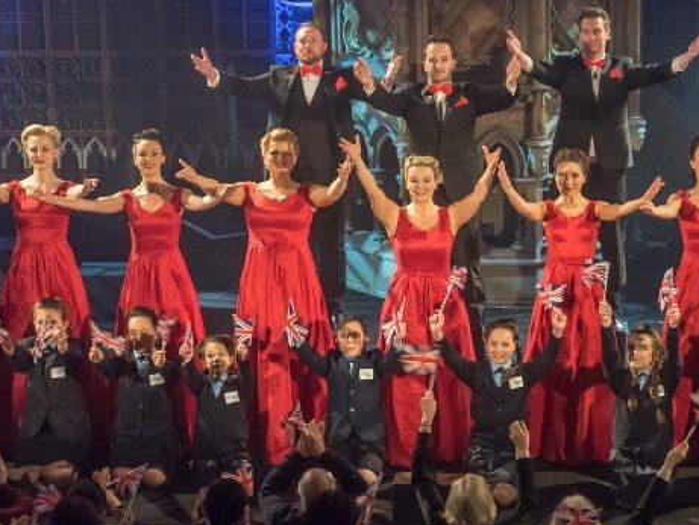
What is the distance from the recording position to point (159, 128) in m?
12.6

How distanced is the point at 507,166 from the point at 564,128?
968 millimetres

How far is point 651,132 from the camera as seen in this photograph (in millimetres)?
11260

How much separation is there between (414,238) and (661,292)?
103cm

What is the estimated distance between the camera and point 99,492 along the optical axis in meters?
6.94

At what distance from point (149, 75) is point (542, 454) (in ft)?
16.9

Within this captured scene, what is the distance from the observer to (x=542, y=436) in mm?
8310

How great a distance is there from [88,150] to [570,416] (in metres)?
5.25

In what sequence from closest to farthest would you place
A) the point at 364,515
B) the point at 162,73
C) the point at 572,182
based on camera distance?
1. the point at 364,515
2. the point at 572,182
3. the point at 162,73

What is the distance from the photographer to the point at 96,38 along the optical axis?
495 inches

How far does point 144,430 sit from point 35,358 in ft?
1.74

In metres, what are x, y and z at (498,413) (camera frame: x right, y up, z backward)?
(0.60, -0.61, -8.00)

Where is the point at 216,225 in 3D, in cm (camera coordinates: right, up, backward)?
(-77, 22, -1169)

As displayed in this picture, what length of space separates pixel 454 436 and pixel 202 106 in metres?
4.85

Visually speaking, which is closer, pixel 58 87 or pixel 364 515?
pixel 364 515

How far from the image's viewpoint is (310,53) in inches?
340

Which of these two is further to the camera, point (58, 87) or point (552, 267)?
point (58, 87)

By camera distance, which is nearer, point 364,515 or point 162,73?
point 364,515

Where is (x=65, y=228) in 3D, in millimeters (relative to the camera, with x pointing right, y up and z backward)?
(-1213, 145, -8641)

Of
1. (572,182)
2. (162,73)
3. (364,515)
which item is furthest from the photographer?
(162,73)

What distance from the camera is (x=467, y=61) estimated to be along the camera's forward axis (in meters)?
9.45

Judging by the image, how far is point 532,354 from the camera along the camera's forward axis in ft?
26.5

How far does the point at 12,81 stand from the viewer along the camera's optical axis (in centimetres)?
1253
